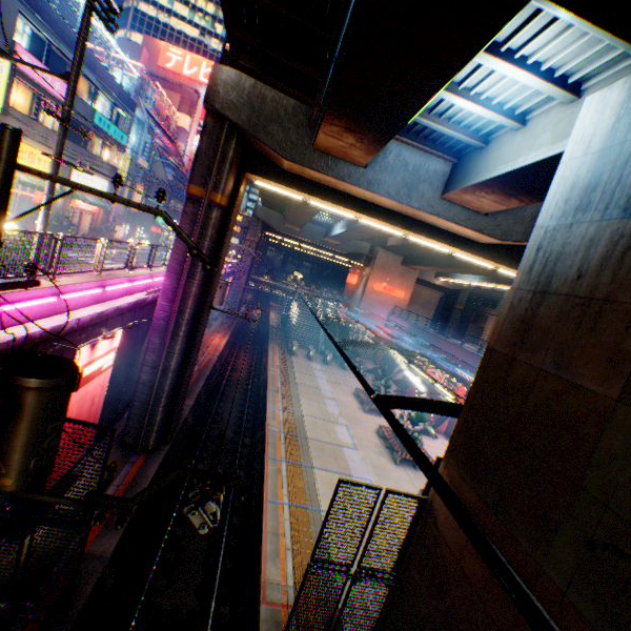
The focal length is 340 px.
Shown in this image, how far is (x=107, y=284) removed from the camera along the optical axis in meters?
11.5

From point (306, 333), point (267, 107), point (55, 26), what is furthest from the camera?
point (306, 333)

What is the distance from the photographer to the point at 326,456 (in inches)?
731

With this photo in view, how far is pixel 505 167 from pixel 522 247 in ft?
24.2

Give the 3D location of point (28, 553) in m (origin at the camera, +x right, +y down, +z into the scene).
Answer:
(-6.52, 5.42, 7.60)

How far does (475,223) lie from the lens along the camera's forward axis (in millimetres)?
13890

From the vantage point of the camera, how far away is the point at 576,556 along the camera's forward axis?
5108 mm

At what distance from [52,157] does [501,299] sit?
60.7 m

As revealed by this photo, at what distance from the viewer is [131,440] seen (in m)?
14.3

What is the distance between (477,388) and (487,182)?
22.3 ft

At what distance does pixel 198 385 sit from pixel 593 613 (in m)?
21.1

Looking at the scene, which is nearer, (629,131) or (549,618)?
(549,618)

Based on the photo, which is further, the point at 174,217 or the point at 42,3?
the point at 174,217

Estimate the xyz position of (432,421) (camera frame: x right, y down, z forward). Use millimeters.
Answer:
(9214, 8327, 26544)

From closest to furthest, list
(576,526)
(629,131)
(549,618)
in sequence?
(549,618)
(576,526)
(629,131)

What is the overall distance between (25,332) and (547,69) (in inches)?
514

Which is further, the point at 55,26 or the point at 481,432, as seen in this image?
the point at 55,26

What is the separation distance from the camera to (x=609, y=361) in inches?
216

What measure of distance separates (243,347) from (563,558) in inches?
1391

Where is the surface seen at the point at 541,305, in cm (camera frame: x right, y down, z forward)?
(475, -21, 712)

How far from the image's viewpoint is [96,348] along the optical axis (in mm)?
9699

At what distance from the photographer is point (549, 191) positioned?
7.84 m

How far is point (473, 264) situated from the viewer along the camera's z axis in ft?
97.2
